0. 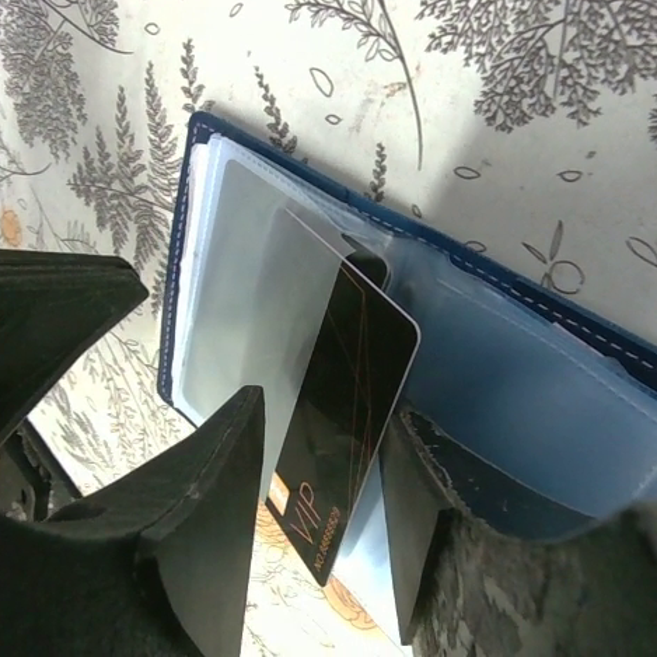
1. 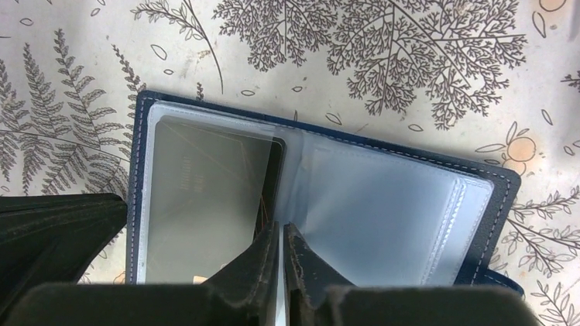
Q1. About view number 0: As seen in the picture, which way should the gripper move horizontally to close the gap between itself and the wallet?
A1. right

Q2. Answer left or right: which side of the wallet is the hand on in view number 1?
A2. left

